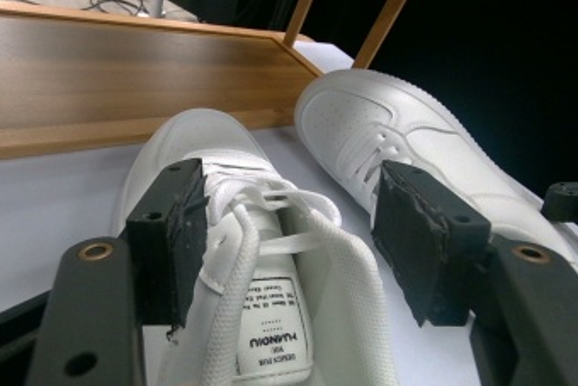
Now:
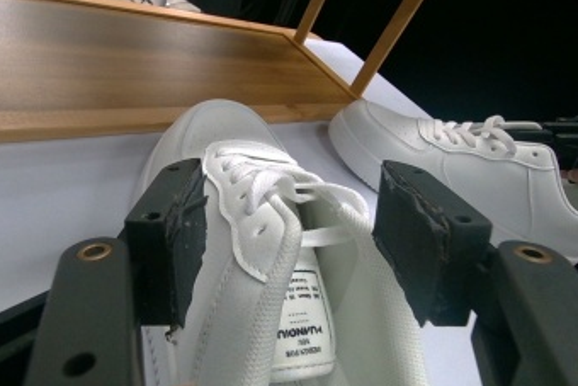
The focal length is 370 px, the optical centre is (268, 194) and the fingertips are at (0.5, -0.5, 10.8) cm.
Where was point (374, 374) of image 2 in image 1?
[347, 381]
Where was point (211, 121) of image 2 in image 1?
[190, 131]
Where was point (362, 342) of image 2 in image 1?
[336, 349]
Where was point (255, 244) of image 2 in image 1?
[215, 255]
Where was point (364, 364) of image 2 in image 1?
[338, 371]
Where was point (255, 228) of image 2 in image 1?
[217, 239]
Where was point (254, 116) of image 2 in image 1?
[234, 123]
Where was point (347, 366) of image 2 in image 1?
[325, 371]
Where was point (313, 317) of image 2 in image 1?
[288, 324]
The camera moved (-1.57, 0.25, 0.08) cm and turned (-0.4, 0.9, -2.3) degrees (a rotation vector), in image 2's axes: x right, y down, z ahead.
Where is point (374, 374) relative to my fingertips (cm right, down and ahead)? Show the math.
Match in image 1: (347, 381)
Lens distortion: small
Without the rotation = (347, 381) rotated by (0.4, -0.9, 2.3) degrees = (333, 380)
Parallax in x = 333 - 374 = -41 px
Pixels from centre = 333 - 268 = 65 px
Depth = (focal length * move right - pixels from centre * move ahead) / parallax = (370 * (-1.57) - 65 * 0.08) / (-41) = (-580.9 - 5.2) / (-41) = -586.1 / (-41) = 14.3 cm
Right of the camera = (x - centre x) * depth / focal length = (374 - 268) * 14.3 / 370 = 4.1 cm
Down from the camera = (y - centre y) * depth / focal length = (374 - 194) * 14.3 / 370 = 7.0 cm
Offset = (right, down, depth) - fingertips = (4.1, 7.0, 14.3) - (0.5, -0.5, 10.8) = (3.6, 7.5, 3.5) cm
Between the fingers? no
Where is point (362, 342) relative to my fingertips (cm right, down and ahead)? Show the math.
Match in image 1: (336, 349)
Lens distortion: small
Without the rotation = (336, 349) rotated by (0.4, -0.9, 2.3) degrees = (324, 348)
Parallax in x = 324 - 362 = -38 px
Pixels from centre = 324 - 268 = 56 px
Depth = (focal length * move right - pixels from centre * move ahead) / parallax = (370 * (-1.57) - 56 * 0.08) / (-38) = (-580.9 - 4.48) / (-38) = -585.38 / (-38) = 15.4 cm
Right of the camera = (x - centre x) * depth / focal length = (362 - 268) * 15.4 / 370 = 3.9 cm
Down from the camera = (y - centre y) * depth / focal length = (342 - 194) * 15.4 / 370 = 6.2 cm
Offset = (right, down, depth) - fingertips = (3.9, 6.2, 15.4) - (0.5, -0.5, 10.8) = (3.4, 6.7, 4.6) cm
Between the fingers? no
